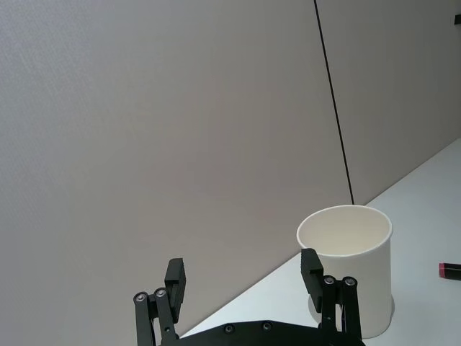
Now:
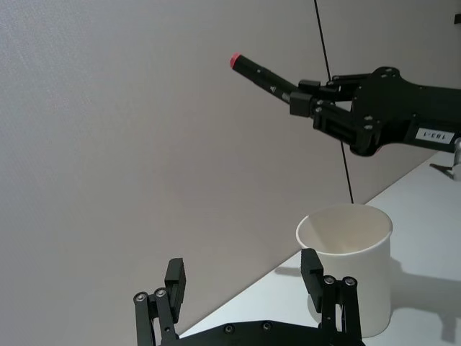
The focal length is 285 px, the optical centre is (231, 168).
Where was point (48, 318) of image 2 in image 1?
[51, 319]
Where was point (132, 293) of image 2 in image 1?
[133, 293]
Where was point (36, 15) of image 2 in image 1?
[38, 18]
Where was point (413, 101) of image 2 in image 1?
moved
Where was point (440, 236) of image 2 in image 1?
[440, 236]
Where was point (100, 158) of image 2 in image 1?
[102, 159]
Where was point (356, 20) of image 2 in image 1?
[356, 21]
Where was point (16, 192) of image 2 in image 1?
[19, 193]
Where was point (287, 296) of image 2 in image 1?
[287, 296]
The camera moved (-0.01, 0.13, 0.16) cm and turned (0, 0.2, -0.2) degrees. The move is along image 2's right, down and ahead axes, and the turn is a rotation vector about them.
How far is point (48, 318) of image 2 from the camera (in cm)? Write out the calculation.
Same point in image 1: (51, 319)
Lens distortion: small
Without the rotation = (51, 319) rotated by (0, -0.2, 0.2) degrees = (49, 319)
Disparity in x = 49 - 48 = 1 px, too small to triangulate
Depth: about 27.2 cm
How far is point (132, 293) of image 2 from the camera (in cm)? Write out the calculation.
Same point in image 1: (133, 293)
Lens distortion: small
Without the rotation = (133, 293) rotated by (0, -0.2, 0.2) degrees = (131, 293)
Disparity in x = 131 - 132 = -1 px, too small to triangulate
Depth: about 31.1 cm
